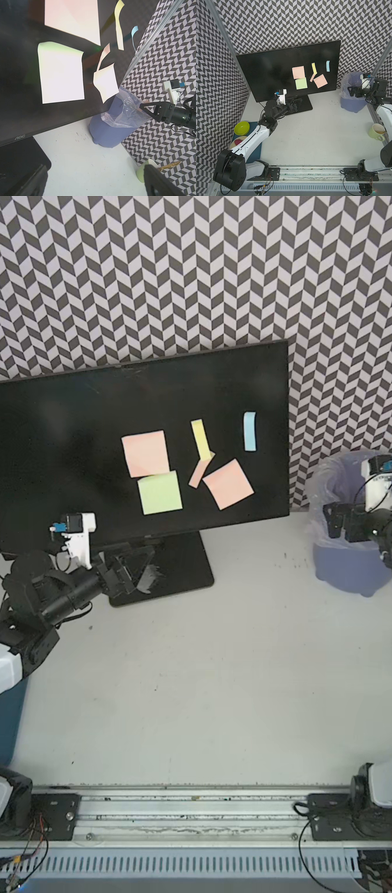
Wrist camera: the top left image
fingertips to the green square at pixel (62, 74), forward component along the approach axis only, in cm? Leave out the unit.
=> 11.7
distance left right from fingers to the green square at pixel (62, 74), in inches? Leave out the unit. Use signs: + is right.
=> -1.6
